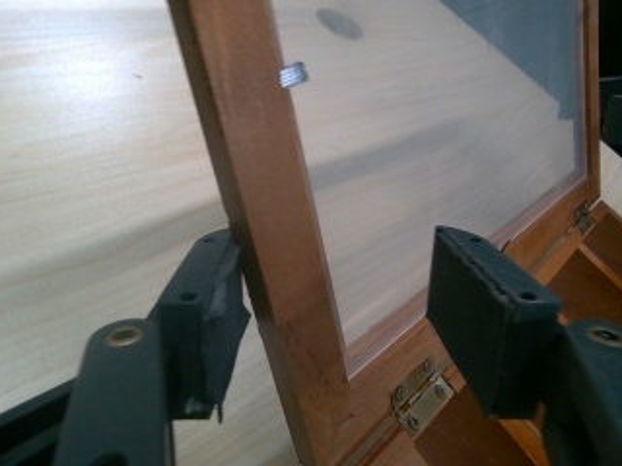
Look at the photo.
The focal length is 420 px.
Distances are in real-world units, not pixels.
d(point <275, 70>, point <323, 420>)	77 millimetres
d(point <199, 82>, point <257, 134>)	14 millimetres
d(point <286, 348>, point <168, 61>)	238 millimetres
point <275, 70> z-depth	83 millimetres
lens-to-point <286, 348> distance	89 millimetres
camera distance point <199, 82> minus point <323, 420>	-21 millimetres
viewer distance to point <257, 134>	81 millimetres
